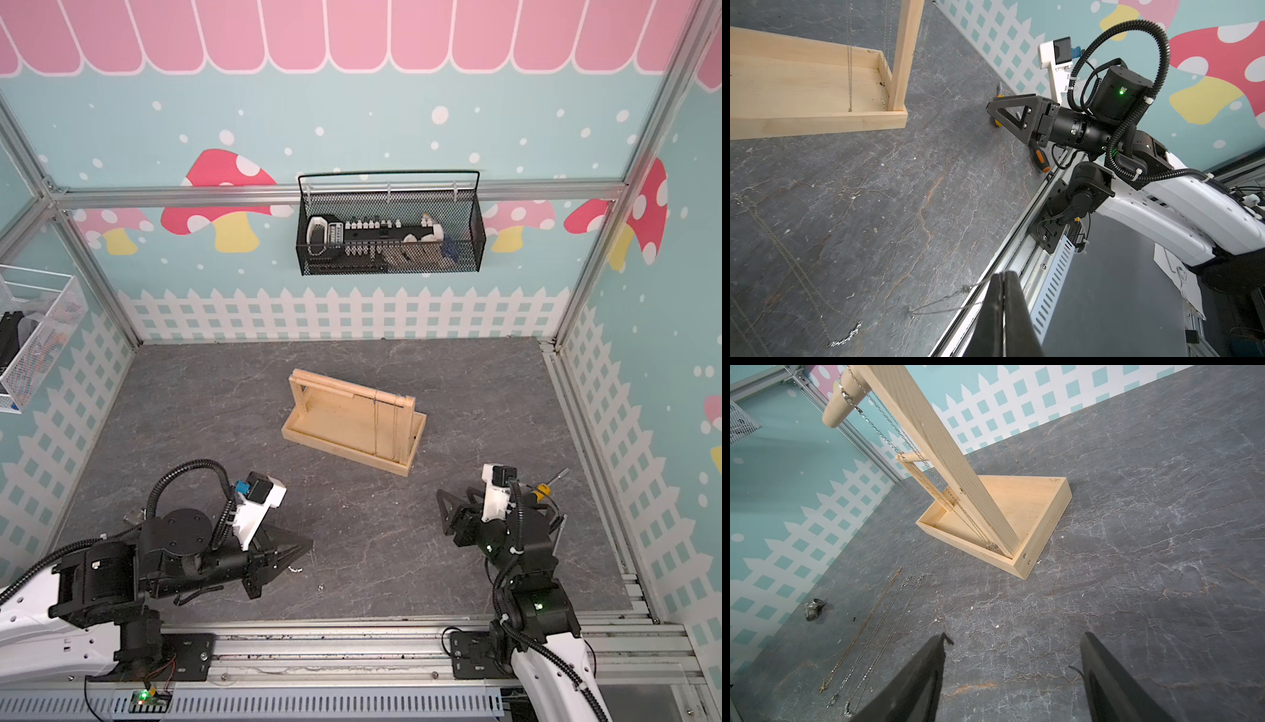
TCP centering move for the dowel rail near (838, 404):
17.4 centimetres left, then 11.0 centimetres up.
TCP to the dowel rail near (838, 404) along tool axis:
16.8 centimetres.
